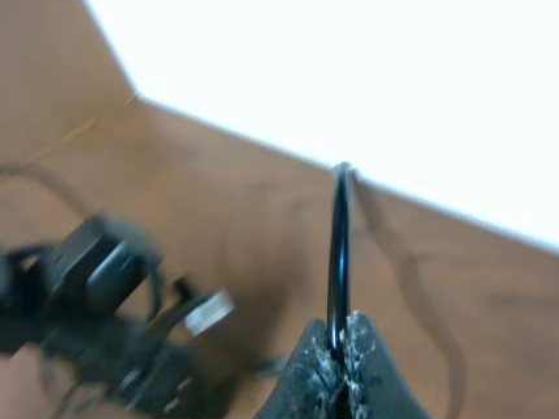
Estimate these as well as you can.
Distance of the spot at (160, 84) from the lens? It's 94.3 centimetres away.
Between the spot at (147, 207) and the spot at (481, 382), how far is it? It comes to 57.5 centimetres.
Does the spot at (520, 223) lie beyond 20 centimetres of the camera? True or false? true
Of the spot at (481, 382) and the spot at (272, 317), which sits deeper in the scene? The farther one is the spot at (272, 317).
